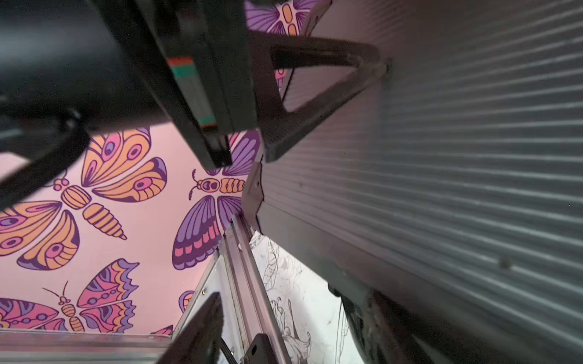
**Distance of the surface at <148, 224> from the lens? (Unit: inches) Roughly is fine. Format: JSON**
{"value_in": 17}

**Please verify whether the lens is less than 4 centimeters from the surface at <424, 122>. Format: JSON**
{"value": false}

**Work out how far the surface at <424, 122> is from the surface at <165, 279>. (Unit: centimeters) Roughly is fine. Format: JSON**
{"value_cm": 52}

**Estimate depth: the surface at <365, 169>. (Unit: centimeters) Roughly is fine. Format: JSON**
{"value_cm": 12}

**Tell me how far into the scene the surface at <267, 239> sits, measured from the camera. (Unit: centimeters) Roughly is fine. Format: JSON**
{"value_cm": 36}

